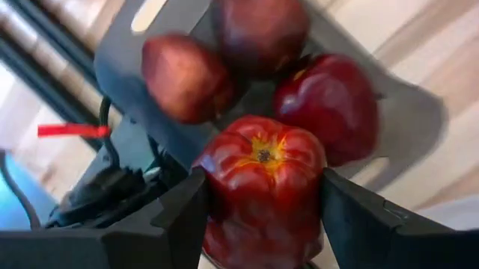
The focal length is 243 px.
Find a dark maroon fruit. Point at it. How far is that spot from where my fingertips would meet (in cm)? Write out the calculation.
Where the fingertips would meet: at (264, 179), depth ≈ 11.0 cm
Dark maroon fruit: at (334, 108), depth ≈ 15.2 cm
Forward = object depth − fingertip depth = 15.2 − 11.0 = 4.2 cm
Right of the fingertips ≈ 4.8 cm
Down from the fingertips ≈ -3.7 cm
Straight-line distance = √(forward² + right² + down²) = √(4.2² + 4.8² + (-3.7)²) = 7.4 cm
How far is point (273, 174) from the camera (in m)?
0.09
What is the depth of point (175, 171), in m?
0.21
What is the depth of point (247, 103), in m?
0.19
